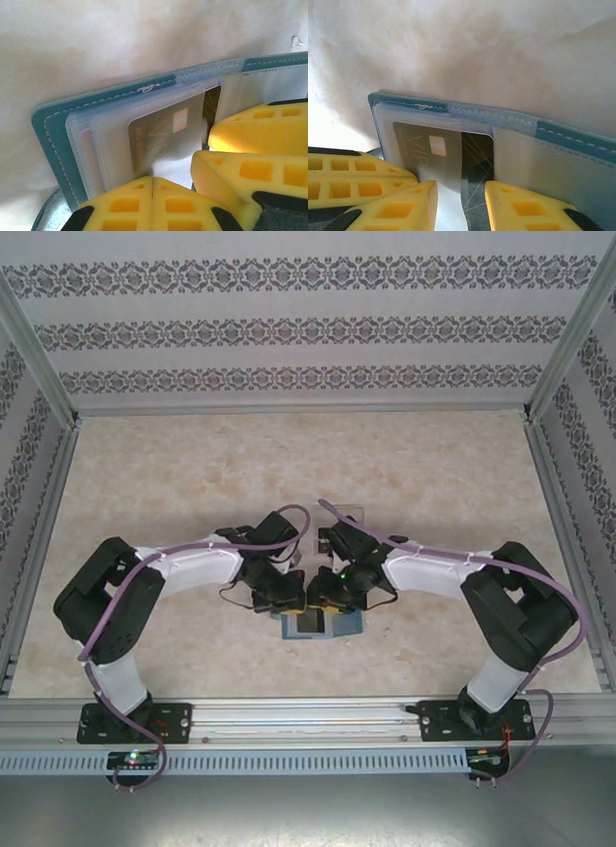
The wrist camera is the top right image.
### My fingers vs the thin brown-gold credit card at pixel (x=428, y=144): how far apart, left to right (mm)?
18 mm to the left.

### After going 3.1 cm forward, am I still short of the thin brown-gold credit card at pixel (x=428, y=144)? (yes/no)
No.

